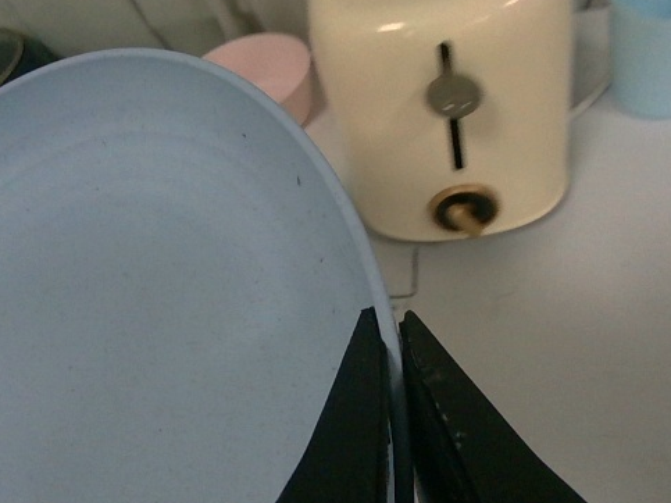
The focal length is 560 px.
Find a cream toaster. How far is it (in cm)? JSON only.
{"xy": [445, 52], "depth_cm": 24.1}
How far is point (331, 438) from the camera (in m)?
0.069
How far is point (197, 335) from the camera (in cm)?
13.3
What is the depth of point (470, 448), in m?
0.065
